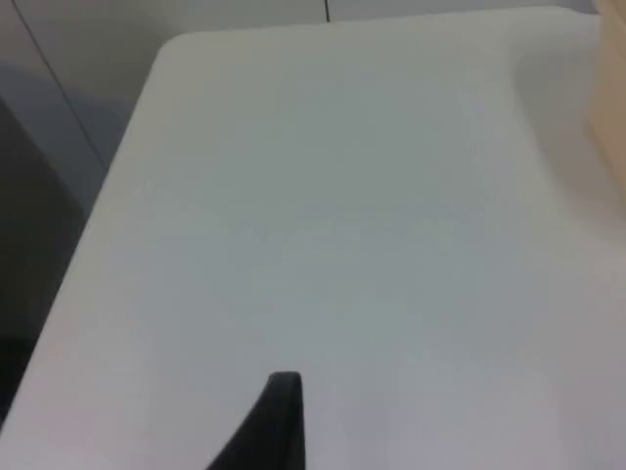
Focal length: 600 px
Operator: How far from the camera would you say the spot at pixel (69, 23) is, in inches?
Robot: 31.3 in
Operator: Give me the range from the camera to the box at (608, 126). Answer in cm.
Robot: 52.8 cm
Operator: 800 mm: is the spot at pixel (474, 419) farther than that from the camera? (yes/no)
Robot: no
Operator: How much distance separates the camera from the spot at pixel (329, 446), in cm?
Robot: 39.9 cm
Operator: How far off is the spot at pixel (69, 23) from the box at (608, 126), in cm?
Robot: 66.4 cm
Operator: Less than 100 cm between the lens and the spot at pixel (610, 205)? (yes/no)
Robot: yes
